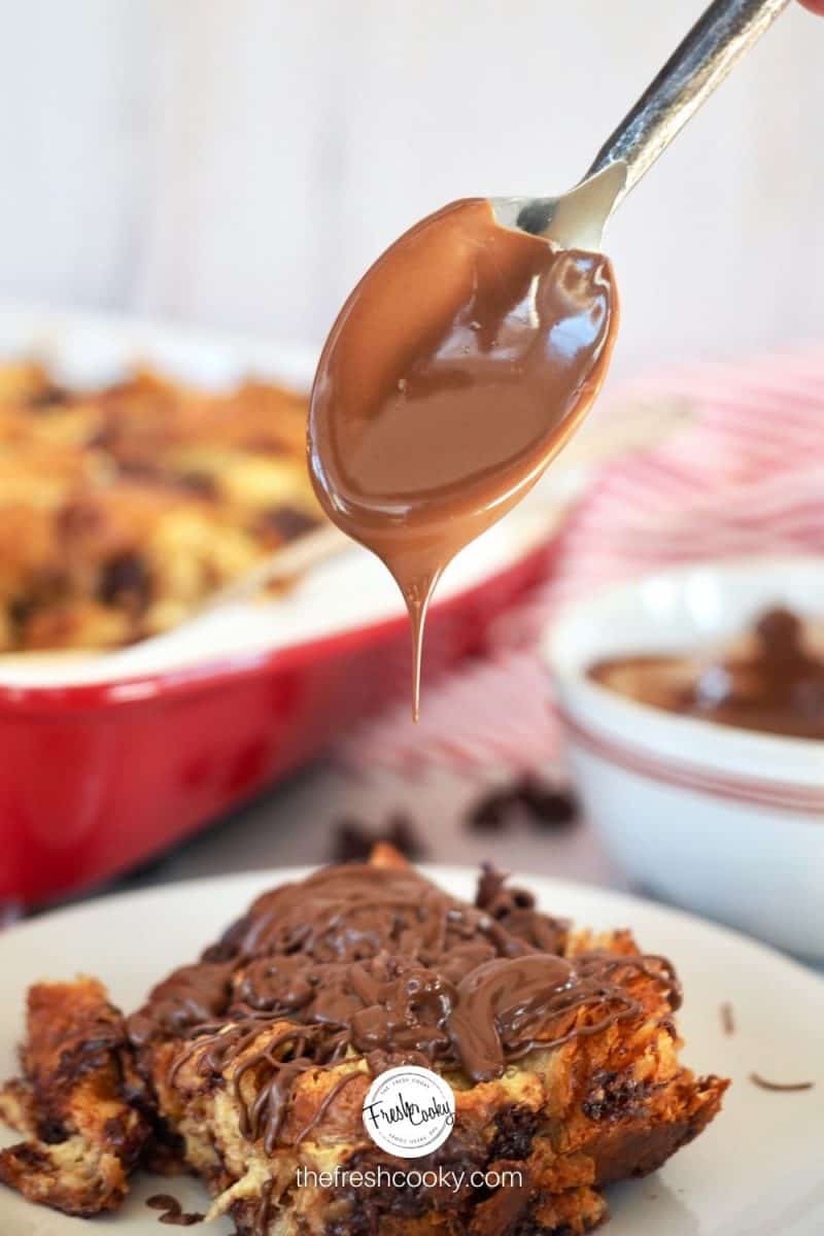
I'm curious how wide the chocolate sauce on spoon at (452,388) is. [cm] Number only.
4.4
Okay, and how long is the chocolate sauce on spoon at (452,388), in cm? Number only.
8.5
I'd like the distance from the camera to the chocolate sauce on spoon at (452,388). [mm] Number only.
430
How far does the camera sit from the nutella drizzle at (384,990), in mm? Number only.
427
